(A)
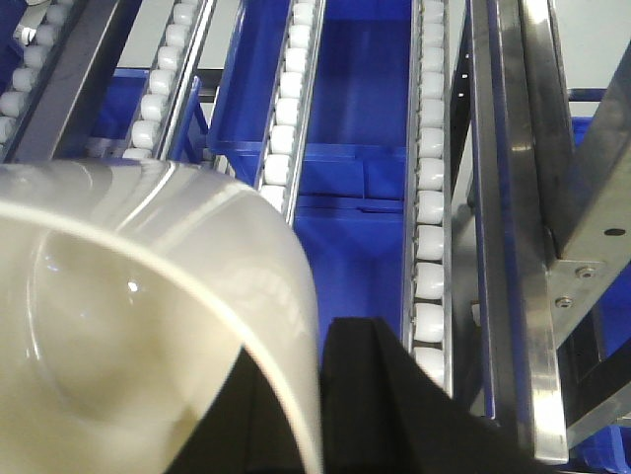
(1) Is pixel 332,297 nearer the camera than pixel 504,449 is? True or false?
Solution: False
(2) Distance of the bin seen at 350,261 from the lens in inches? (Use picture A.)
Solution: Roughly 36.4 inches.
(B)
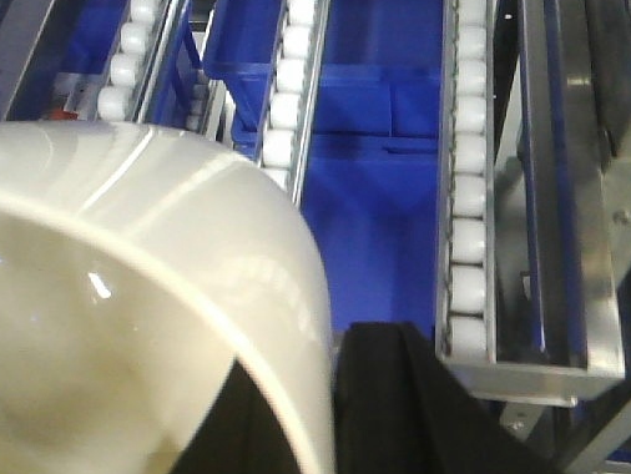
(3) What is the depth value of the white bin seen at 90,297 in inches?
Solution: The depth is 6.2 inches.
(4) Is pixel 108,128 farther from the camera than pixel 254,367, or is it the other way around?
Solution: Pixel 108,128 is the farther one.
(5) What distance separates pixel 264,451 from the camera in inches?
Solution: The depth is 3.1 inches.
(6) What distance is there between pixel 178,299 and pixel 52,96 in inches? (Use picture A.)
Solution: Approximately 18.2 inches.
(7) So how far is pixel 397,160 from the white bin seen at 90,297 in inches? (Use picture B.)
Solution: My estimate is 28.9 inches.
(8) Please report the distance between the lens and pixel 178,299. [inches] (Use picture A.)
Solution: Its depth is about 6.0 inches.
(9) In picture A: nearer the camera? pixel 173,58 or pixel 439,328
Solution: Pretty sure it's pixel 439,328.
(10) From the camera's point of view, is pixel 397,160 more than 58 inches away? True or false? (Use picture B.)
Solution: False
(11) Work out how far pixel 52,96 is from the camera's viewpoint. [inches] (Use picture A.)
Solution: 20.5 inches, roughly.
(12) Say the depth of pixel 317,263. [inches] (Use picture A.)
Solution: It's about 36.9 inches away.
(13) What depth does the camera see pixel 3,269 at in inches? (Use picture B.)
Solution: It's about 5.8 inches away.
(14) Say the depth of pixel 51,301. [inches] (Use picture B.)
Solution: Roughly 6.1 inches.
